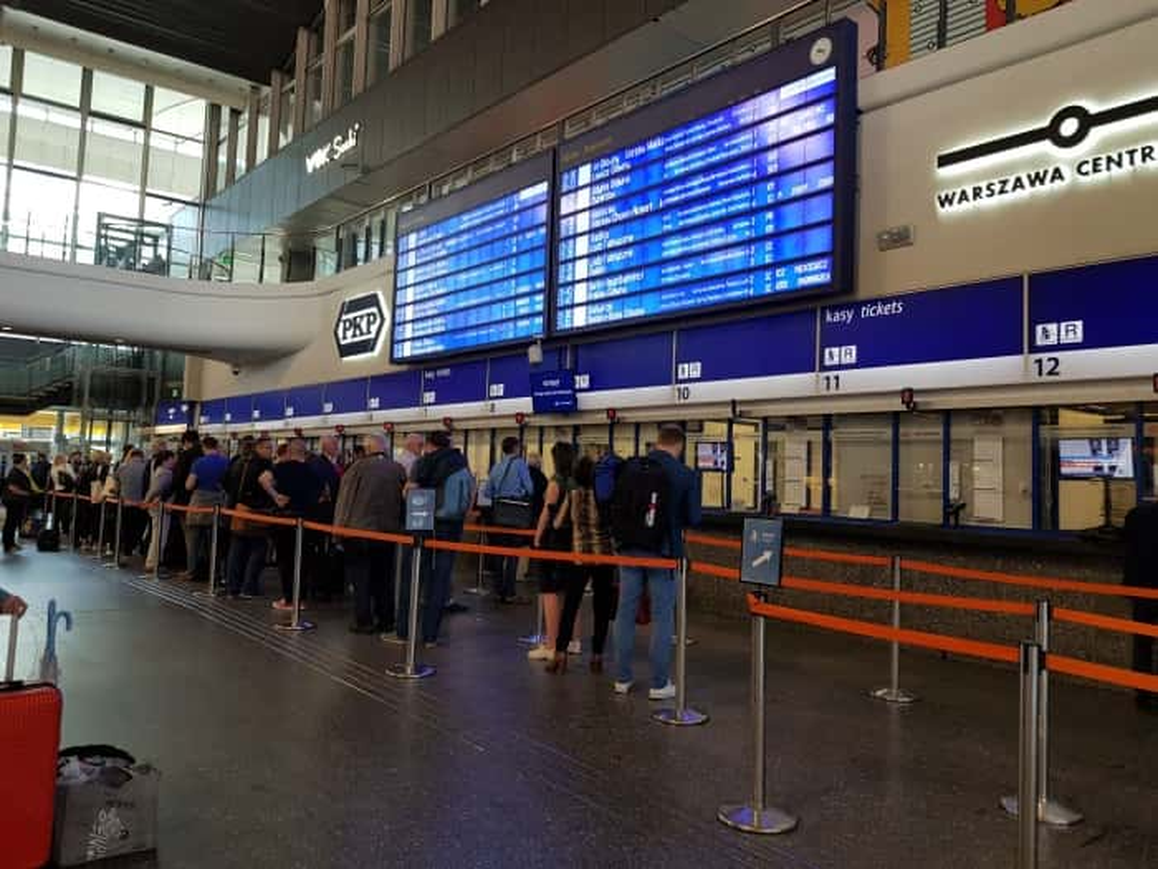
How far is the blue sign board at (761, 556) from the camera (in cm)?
379.7
